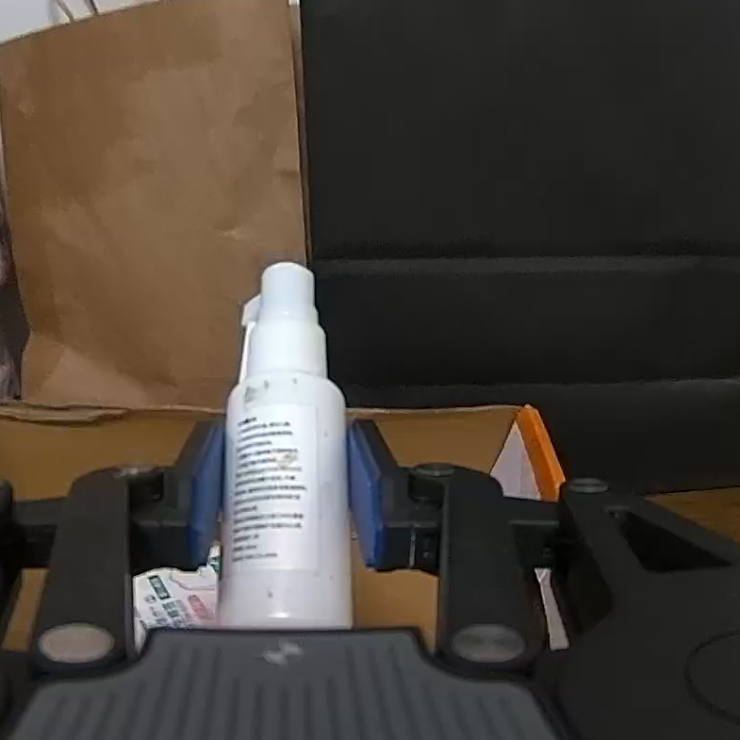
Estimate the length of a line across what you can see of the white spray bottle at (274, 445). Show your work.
Real span ~ 2.4 cm
Edge pixels: (224, 445), (346, 445)
Apparent span = 346 - 224 = 122 px
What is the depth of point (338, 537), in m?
0.12
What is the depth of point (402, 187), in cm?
31.8
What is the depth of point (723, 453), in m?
0.31
